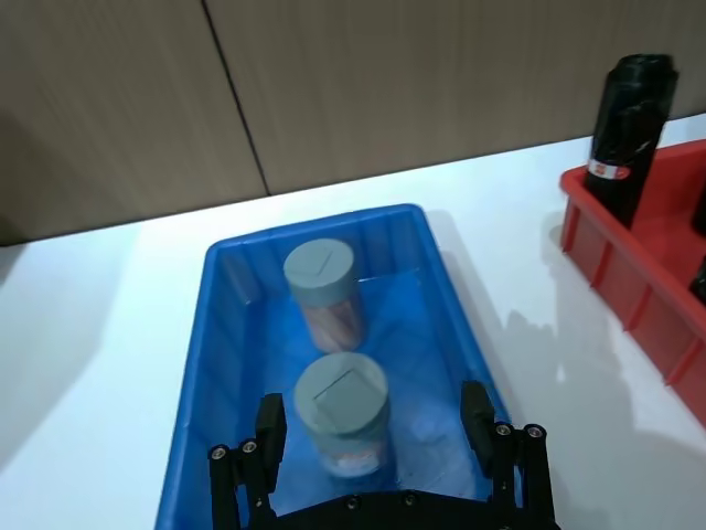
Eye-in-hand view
Prompt: What's the range from the camera to the spot at pixel <423, 433> (centimeters)? Roughly is fine. Spell it out.
Response: Twenty-eight centimetres

Prompt: Which of the spot at pixel <394, 34> and the spot at pixel <193, 383> is at the greater distance from the camera?
Response: The spot at pixel <394, 34>

Prompt: Which object, the spot at pixel <57, 256> or the spot at pixel <321, 420>, has more distance to the camera?
Response: The spot at pixel <57, 256>

Prompt: The spot at pixel <327, 414> nearer to the lens than the spot at pixel <265, 423>? (Y/N)
Response: N

Prompt: The spot at pixel <327, 414> from the spot at pixel <193, 383>, distance (centimeters)? Roughly is fine. Spell it out.
Response: Nine centimetres

Prompt: How far is the spot at pixel <321, 420> from the spot at pixel <394, 34> (centimeters)? Roughly is fine. Spell it out.
Response: Thirty-seven centimetres

